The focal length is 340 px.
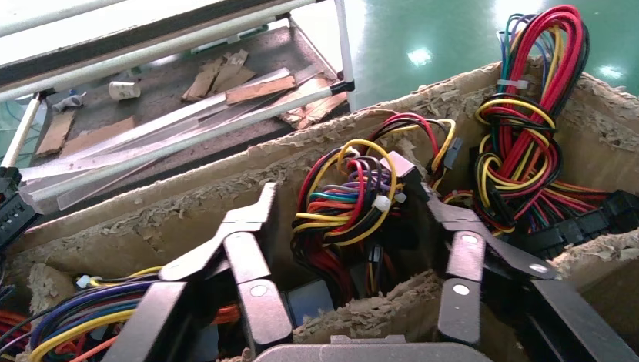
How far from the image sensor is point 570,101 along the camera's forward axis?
17.9 centimetres

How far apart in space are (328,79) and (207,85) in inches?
18.28

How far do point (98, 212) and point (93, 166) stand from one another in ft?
3.373

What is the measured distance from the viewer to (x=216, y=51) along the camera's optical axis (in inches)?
56.87

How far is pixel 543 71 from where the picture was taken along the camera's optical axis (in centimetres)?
18.3

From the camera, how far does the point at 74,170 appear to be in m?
1.022

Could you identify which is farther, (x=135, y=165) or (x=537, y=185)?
(x=135, y=165)

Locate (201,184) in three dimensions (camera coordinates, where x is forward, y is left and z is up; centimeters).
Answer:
(18.0, 6.3, -0.2)

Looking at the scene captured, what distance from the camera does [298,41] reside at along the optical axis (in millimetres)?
1390

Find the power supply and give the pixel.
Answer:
(356, 206)

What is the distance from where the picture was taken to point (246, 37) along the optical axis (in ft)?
4.876

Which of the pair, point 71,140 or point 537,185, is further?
point 71,140

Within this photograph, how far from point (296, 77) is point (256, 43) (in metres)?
0.358

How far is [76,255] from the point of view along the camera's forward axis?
0.175 meters

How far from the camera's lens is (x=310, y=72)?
3.977ft

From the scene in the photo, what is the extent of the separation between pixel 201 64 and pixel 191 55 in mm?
106

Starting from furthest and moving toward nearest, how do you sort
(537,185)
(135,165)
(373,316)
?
(135,165) > (537,185) > (373,316)

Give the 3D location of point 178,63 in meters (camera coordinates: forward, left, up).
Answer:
(1.430, 0.595, 0.498)
